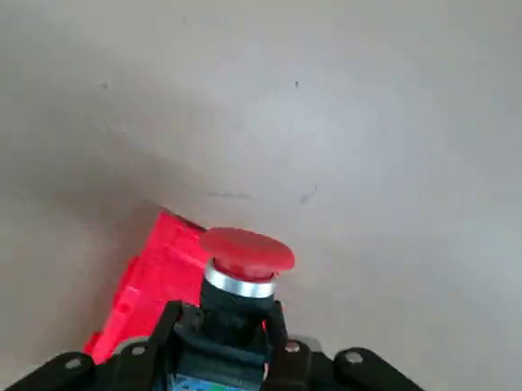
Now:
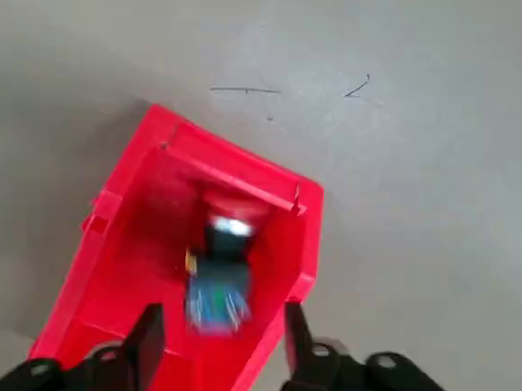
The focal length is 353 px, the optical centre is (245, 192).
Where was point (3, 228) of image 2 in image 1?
[39, 288]
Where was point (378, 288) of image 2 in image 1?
[324, 336]
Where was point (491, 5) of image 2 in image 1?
[406, 141]
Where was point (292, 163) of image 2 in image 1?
hidden
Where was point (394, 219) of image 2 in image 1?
[336, 287]
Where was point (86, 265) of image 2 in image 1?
[113, 333]
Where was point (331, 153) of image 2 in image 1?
[290, 239]
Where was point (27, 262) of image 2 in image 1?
[55, 313]
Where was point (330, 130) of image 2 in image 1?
[289, 223]
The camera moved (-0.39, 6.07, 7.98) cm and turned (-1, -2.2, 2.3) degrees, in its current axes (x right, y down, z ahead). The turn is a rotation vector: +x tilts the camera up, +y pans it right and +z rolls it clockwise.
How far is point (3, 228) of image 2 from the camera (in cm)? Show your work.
In image 1: (39, 288)
Lens distortion: small
With the camera's turn undone = (39, 288) rotated by (1, 2.2, -2.3) degrees = (61, 287)
Parallax in y = 287 − 228 = 59 px
Pixels from centre = 287 − 192 = 95 px
Depth = (focal length × move down − pixels from centre × move ahead) / parallax = (353 × 6.07 − 95 × 7.98) / 59 = (2142.71 − 758.1) / 59 = 1384.61 / 59 = 23.5 cm
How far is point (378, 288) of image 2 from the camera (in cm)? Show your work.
In image 1: (324, 336)
Lens distortion: small
With the camera's turn undone = (324, 336) rotated by (1, 2.2, -2.3) degrees = (343, 327)
Parallax in y = 327 − 288 = 39 px
Pixels from centre = 327 − 192 = 135 px
Depth = (focal length × move down − pixels from centre × move ahead) / parallax = (353 × 6.07 − 135 × 7.98) / 39 = (2142.71 − 1077.3) / 39 = 1065.41 / 39 = 27.3 cm
